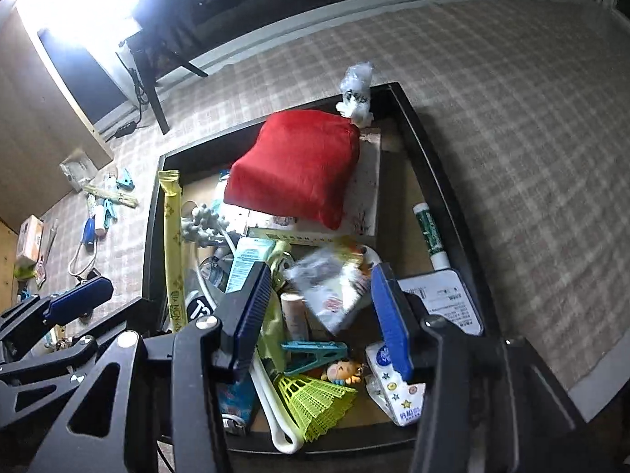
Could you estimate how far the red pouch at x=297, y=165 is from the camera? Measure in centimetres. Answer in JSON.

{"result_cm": 23}

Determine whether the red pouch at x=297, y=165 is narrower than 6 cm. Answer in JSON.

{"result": false}

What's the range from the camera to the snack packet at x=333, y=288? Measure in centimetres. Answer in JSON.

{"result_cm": 20}

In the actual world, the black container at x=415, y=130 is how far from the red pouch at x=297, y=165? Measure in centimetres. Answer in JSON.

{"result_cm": 13}

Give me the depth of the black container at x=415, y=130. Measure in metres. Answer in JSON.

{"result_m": 0.26}

